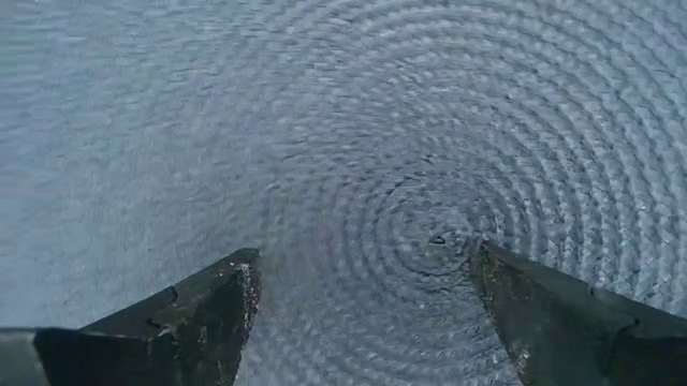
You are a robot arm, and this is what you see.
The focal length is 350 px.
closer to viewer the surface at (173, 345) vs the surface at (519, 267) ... surface at (173, 345)
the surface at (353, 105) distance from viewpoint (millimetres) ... 106
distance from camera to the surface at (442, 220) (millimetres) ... 105
